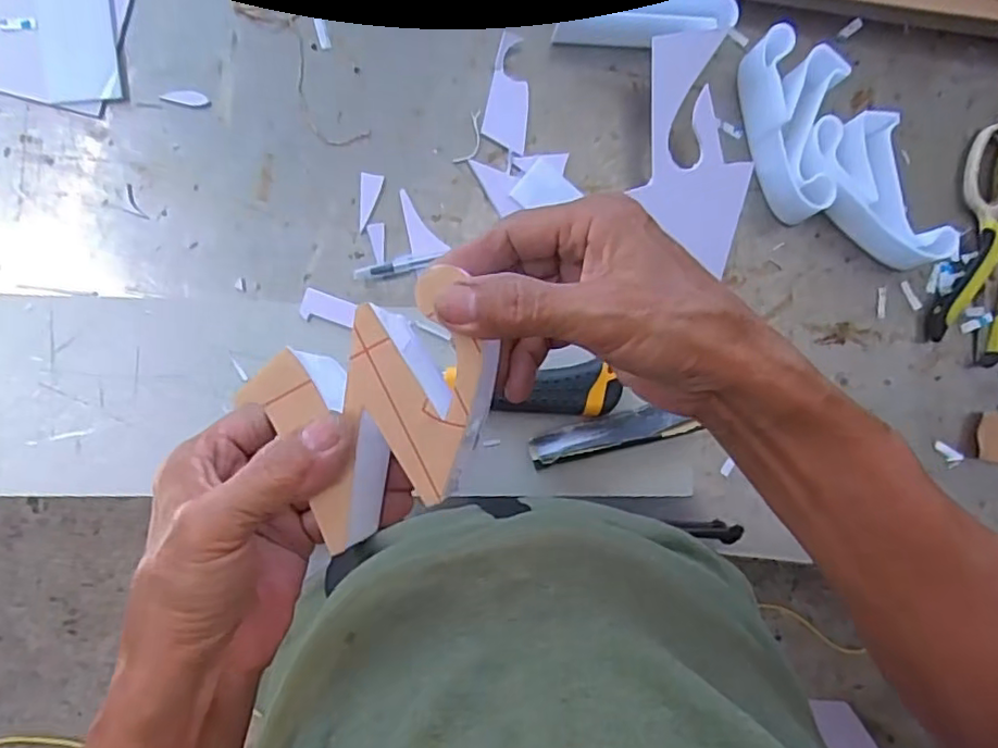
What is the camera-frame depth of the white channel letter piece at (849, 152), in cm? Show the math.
Opposite edges: (777, 23), (901, 270)
Physical size across the line of sight ≈ 21.4 cm
Apparent size = √((901 - 777)² + (270 - 23)²) = 276 px
Focal length ≈ 660 px
Depth = focal length · physical size / apparent size = 660 · 21.4 / 276 = 51.2 cm
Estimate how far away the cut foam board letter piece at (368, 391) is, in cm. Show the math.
Opposite edges: (238, 407), (468, 275)
Physical size across the line of sight ≈ 10.7 cm
Apparent size = √((468 - 238)² + (407 - 275)²) = 265 px
Depth = focal length · physical size / apparent size = 660 · 10.7 / 265 = 26.6 cm
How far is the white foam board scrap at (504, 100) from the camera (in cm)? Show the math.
Opposite edges: (515, 35), (502, 147)
Physical size across the line of sight ≈ 8.6 cm
Apparent size = √((515 - 502)² + (147 - 35)²) = 113 px
Depth = focal length · physical size / apparent size = 660 · 8.6 / 113 = 50.2 cm
